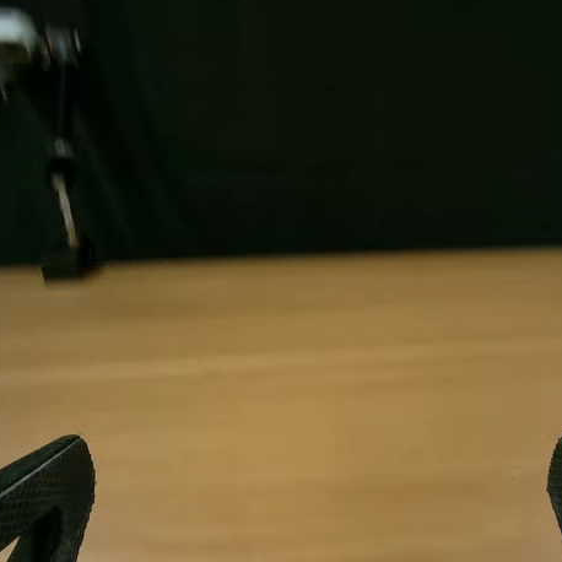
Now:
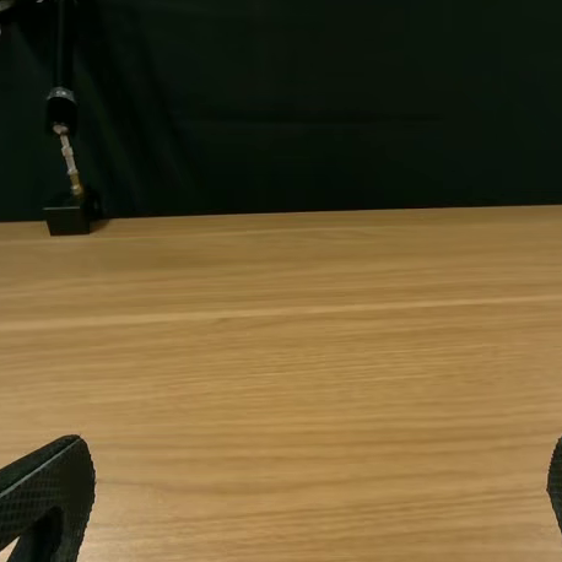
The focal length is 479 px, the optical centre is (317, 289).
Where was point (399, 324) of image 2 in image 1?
[391, 372]
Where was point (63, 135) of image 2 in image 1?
[61, 190]
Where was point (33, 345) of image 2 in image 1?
[27, 399]
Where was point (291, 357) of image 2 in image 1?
[285, 408]
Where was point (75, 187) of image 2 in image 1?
[71, 238]
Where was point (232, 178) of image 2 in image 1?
[225, 227]
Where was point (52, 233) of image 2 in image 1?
[46, 285]
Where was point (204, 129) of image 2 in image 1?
[198, 180]
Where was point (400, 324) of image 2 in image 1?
[392, 372]
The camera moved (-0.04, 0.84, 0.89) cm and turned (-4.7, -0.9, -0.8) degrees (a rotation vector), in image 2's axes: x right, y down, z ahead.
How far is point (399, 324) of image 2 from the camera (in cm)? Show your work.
In image 1: (391, 372)
Lens distortion: small
Corrected for the turn = (391, 372) rotated by (4.7, 0.9, 0.8) degrees = (397, 333)
Parallax in y = 333 - 324 = 9 px, too small to triangulate
Depth ≈ 40.6 cm
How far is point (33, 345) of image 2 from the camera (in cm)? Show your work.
In image 1: (27, 399)
Lens distortion: small
Corrected for the turn = (27, 399) rotated by (4.7, 0.9, 0.8) degrees = (40, 354)
Parallax in y = 354 - 345 = 9 px, too small to triangulate
Depth ≈ 37.7 cm
